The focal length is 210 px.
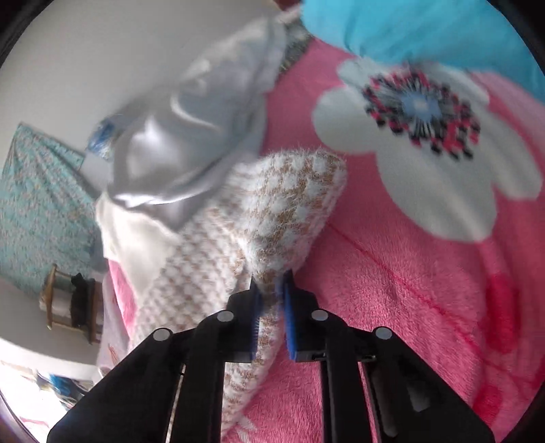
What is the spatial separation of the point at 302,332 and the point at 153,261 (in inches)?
5.35

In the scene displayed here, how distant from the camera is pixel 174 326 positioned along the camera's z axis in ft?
0.449

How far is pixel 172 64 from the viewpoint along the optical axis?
1.072 metres

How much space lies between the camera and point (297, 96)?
0.676 feet

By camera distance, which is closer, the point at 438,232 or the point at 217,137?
the point at 438,232

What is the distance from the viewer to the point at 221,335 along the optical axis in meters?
0.067

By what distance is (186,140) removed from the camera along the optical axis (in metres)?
0.163

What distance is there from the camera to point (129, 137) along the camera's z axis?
198mm

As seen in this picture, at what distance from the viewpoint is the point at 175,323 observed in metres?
0.137

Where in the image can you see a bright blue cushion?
(425,27)

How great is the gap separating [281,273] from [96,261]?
1.720 metres

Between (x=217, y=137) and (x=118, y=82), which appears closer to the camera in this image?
(x=217, y=137)

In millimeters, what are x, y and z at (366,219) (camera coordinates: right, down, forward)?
(66, -4, 134)

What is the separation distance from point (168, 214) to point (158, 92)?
1.541 m

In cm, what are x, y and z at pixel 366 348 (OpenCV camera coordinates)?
(3.5, 4.5, 6.2)

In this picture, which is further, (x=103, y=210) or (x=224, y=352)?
(x=103, y=210)

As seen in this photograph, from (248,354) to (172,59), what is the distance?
1.754 meters

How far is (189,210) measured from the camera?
14.8 centimetres
